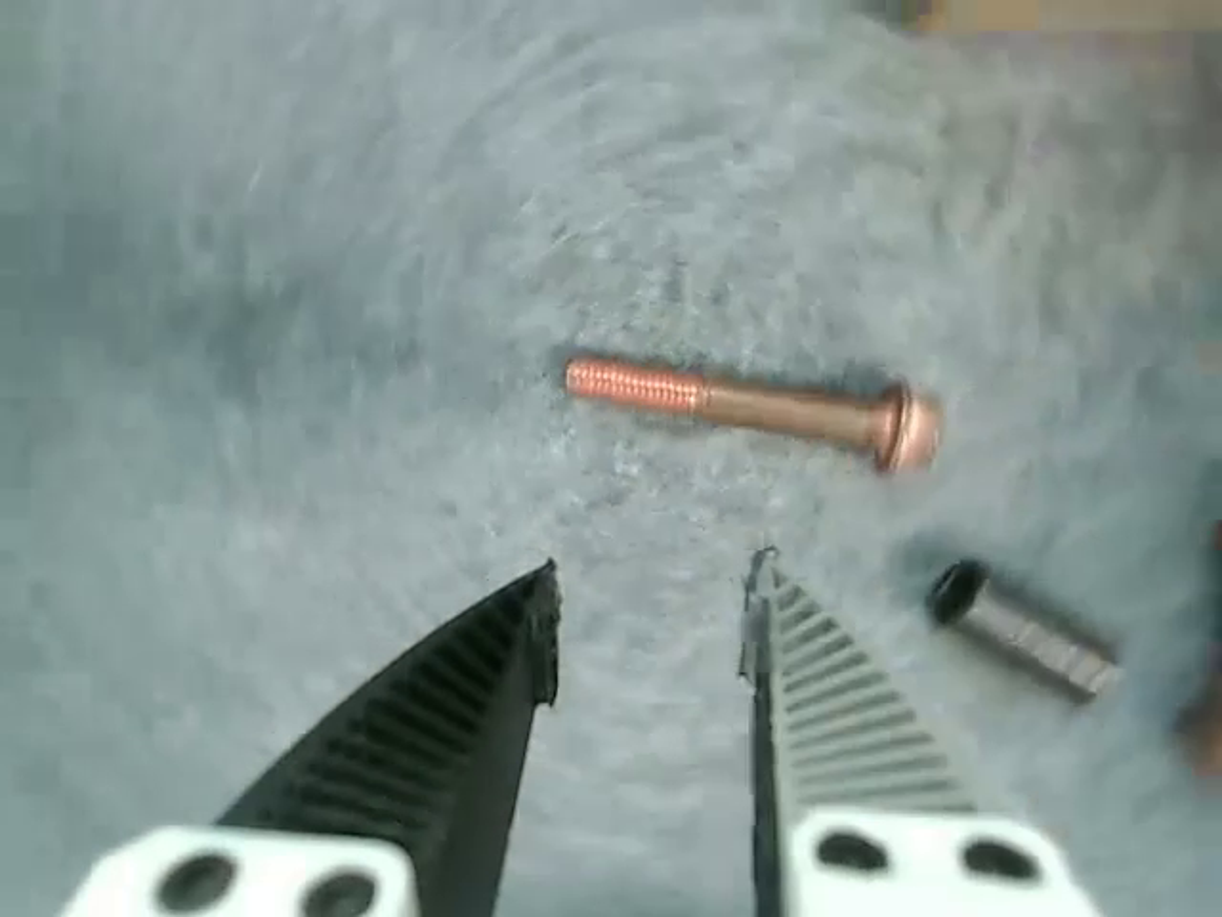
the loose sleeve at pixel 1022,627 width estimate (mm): 14
